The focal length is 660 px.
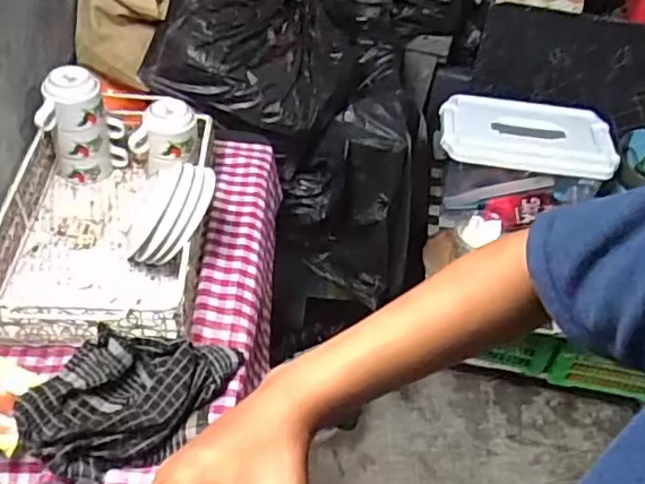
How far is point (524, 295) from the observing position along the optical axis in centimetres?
45.8

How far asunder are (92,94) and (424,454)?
1.154 meters

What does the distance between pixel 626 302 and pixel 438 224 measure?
1276 mm

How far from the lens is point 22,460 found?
73.6 centimetres

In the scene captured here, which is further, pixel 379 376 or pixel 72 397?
pixel 72 397

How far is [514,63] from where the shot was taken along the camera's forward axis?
1677 mm

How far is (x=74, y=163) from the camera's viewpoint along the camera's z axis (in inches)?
40.22

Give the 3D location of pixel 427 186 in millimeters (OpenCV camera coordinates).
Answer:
(273, -146, 1715)

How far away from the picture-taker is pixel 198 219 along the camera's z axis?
909 millimetres

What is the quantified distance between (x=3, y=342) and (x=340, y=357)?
21.45 inches

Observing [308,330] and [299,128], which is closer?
[299,128]

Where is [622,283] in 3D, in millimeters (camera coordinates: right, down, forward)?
(166, 23, 364)

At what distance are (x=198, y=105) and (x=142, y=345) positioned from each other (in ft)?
1.654

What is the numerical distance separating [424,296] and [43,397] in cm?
47.5

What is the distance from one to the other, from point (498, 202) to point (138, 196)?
84.8cm

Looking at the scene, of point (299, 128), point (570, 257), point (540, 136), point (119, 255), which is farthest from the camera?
point (540, 136)

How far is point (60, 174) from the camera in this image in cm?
103.2

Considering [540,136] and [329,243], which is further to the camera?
[540,136]

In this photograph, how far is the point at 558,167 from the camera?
154.5 cm

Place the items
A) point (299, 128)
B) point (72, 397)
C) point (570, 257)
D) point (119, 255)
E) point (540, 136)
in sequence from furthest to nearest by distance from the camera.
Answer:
point (540, 136) > point (299, 128) > point (119, 255) > point (72, 397) > point (570, 257)

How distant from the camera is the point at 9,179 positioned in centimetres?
94.9

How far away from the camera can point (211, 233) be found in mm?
981

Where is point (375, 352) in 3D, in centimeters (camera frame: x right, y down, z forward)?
(3.5, 7.3, 43.3)
